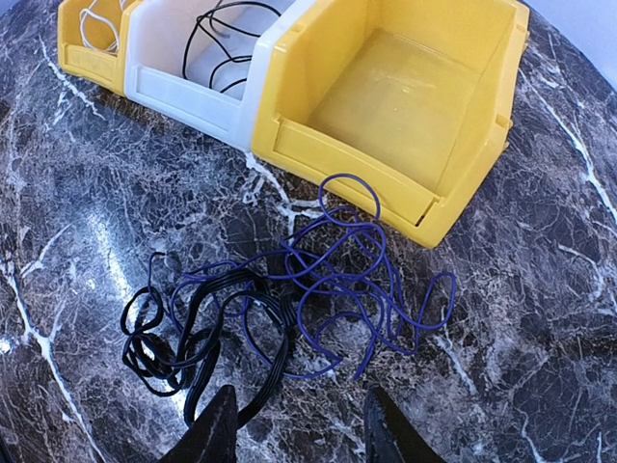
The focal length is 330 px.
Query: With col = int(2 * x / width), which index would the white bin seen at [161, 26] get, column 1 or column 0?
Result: column 0
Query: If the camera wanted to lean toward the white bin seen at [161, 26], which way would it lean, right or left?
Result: left
